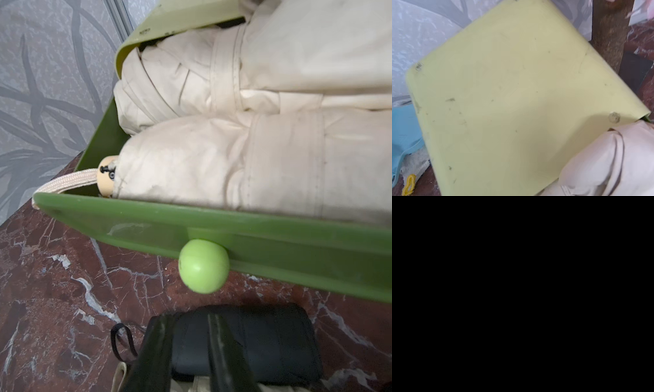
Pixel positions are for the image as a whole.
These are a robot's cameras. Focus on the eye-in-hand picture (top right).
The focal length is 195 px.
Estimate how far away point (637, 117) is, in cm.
15.5
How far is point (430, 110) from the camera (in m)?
0.20
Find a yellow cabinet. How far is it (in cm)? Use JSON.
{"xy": [509, 89], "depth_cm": 18.6}
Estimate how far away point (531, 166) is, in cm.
16.1
